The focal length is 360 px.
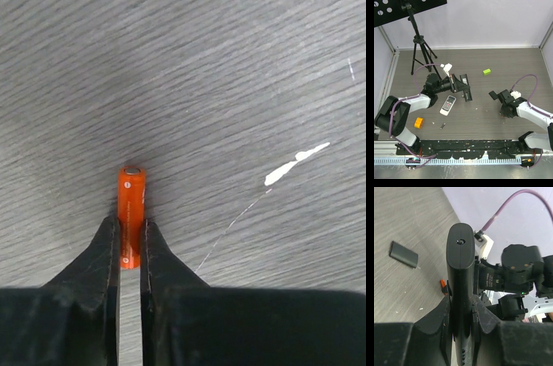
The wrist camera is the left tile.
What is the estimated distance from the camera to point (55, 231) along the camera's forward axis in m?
0.149

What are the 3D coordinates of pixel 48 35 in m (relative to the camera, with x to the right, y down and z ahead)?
(-0.046, -0.050, 0.116)

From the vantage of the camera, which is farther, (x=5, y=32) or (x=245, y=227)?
(x=245, y=227)

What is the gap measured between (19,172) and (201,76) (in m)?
0.079

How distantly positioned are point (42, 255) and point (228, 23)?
120 millimetres

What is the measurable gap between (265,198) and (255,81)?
46mm

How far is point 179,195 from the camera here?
5.67 inches

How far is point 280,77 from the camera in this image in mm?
127

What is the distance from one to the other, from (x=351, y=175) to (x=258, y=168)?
0.035m

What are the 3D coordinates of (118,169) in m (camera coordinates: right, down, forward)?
(-0.026, -0.005, 0.138)

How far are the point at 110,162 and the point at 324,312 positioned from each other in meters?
0.112

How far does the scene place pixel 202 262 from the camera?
158 mm

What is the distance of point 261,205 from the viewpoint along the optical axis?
147 mm

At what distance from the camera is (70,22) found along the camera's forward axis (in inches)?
4.54

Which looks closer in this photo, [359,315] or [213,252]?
[359,315]

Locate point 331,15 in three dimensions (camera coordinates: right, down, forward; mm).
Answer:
(47, -53, 119)

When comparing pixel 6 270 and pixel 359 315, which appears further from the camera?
pixel 6 270

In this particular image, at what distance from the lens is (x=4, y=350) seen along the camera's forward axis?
2.9cm

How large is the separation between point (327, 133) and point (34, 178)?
0.113 meters

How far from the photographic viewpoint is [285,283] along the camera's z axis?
0.165m

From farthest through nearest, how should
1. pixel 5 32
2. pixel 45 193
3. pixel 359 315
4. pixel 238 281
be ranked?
1. pixel 238 281
2. pixel 45 193
3. pixel 5 32
4. pixel 359 315

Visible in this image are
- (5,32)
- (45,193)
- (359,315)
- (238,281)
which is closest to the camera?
(359,315)

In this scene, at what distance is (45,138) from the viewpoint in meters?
0.132
